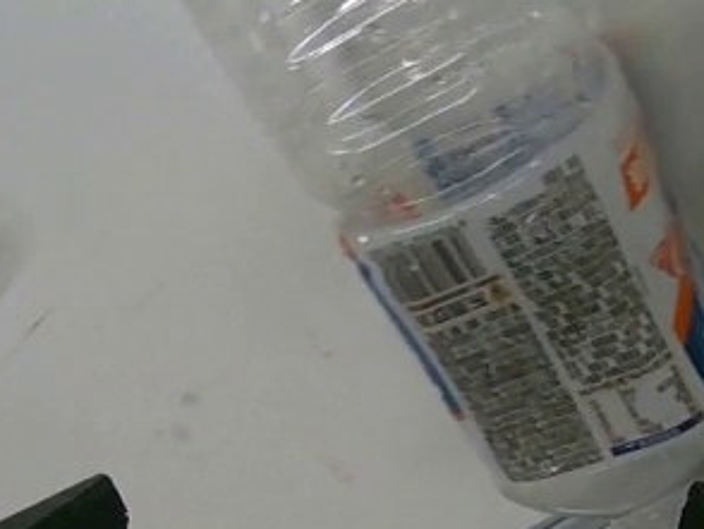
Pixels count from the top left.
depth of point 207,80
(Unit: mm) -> 246 millimetres, roughly.
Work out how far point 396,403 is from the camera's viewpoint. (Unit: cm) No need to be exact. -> Estimated at 28 centimetres.
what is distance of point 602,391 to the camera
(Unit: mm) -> 187 millimetres, roughly.
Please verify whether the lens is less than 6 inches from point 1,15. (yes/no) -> No.
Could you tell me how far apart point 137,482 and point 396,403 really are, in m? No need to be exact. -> Roughly 0.10 metres in a straight line.
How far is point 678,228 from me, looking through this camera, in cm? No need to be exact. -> Roughly 19 centimetres.
